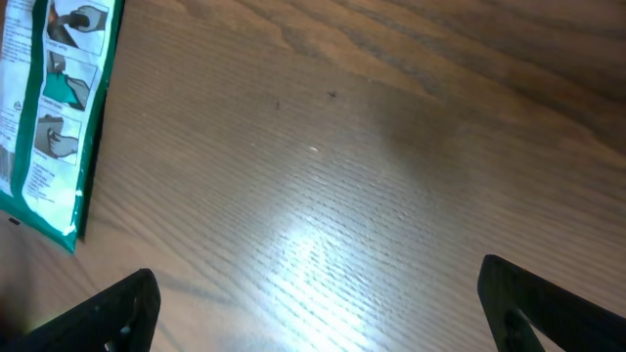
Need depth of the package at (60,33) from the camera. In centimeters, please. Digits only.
25.3

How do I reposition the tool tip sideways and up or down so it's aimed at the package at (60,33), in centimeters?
20.3 left and 6.9 up

